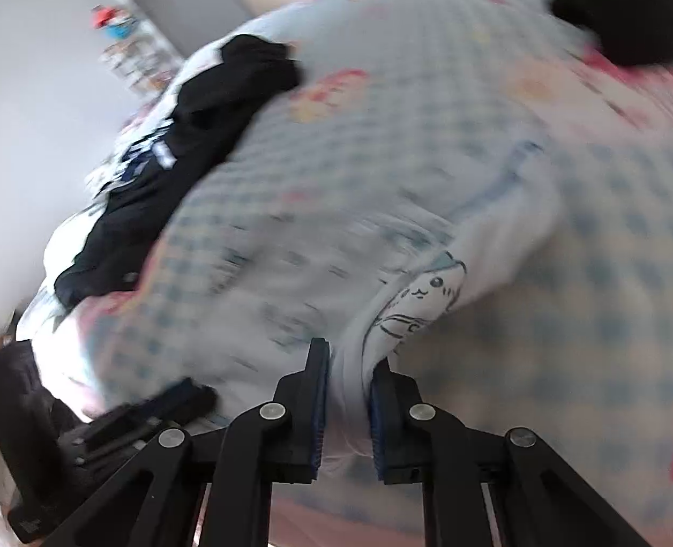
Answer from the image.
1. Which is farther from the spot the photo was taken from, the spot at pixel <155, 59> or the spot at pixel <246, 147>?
the spot at pixel <155, 59>
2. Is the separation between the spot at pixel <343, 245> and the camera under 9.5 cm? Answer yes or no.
no
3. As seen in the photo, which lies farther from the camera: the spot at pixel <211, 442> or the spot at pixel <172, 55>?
the spot at pixel <172, 55>
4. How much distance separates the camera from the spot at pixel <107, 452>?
13.0 cm
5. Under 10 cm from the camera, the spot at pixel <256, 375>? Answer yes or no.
no
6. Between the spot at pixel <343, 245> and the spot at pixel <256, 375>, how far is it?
9.8 cm
